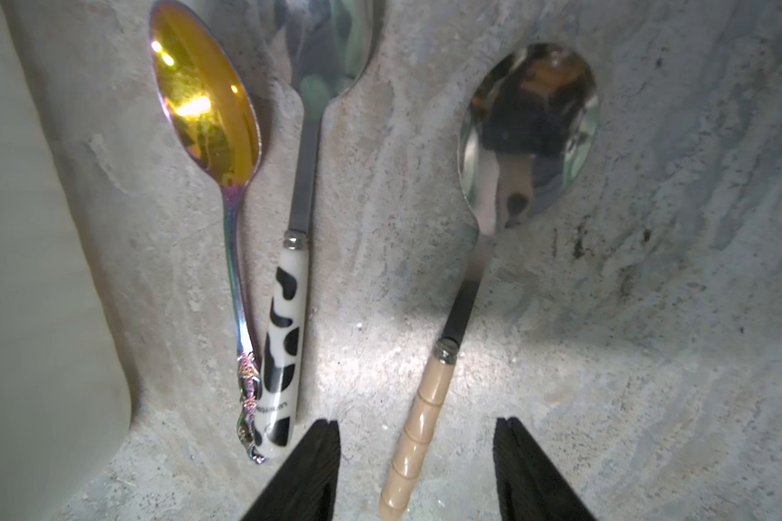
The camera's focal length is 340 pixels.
(1) From the wrist camera view, is the cow-patterned spoon at [285, 314] on the gripper's left side? (yes/no)
Solution: Yes
(2) Move the jaws to point at the gold spoon at [205, 101]: how far each way? A rough figure will do. Answer in a sentence.
Solution: The horizontal and vertical correction to target the gold spoon at [205, 101] is 61 mm to the left and 80 mm up.
(3) Where is the beige-handled spoon at [428, 406] left-right relative to the gripper fingers, and how far? A rough figure will do. Answer in a sentence.
Solution: The TCP must translate sideways to align with the beige-handled spoon at [428, 406], by 7 mm to the right.
